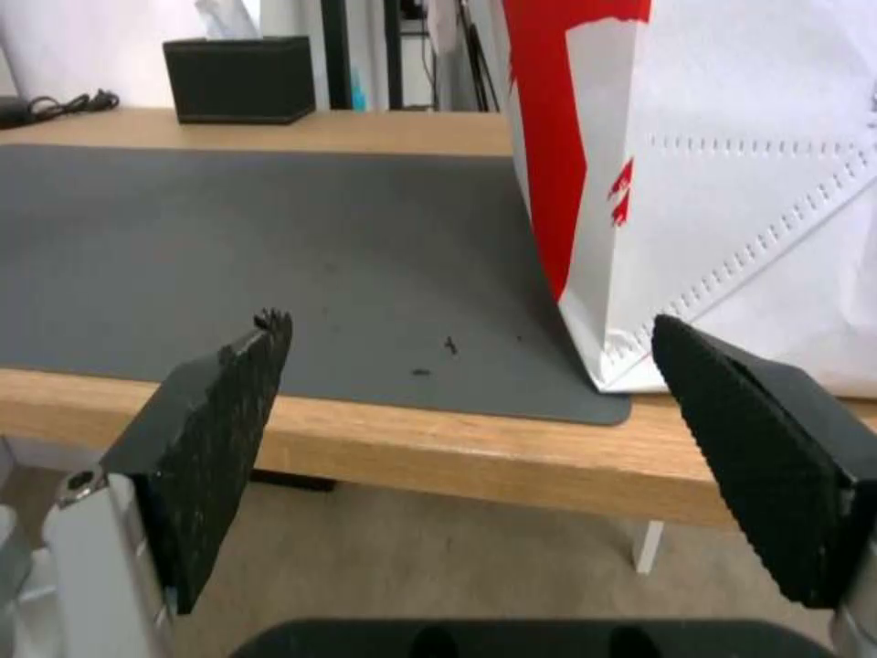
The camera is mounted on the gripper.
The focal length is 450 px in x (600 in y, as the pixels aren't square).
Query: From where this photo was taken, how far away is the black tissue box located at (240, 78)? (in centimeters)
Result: 72.1 cm
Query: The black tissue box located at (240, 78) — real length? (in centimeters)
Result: 23.0 cm
